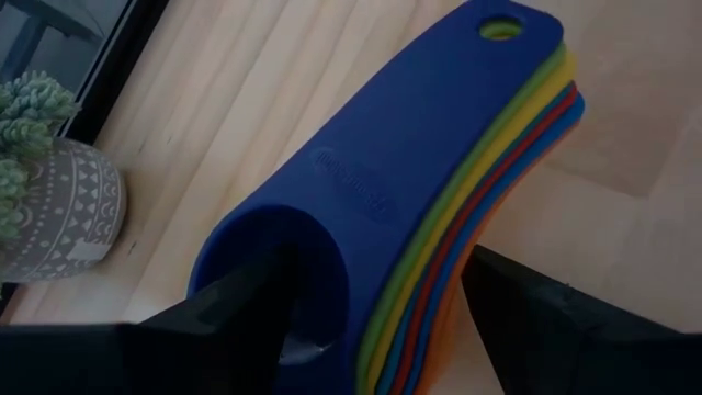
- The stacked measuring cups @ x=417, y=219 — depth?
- around 7.7 cm
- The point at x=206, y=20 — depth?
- around 25.9 cm
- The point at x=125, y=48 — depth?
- around 28.1 cm
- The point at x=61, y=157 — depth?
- around 20.2 cm
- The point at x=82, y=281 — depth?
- around 24.9 cm
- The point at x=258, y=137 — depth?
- around 20.6 cm
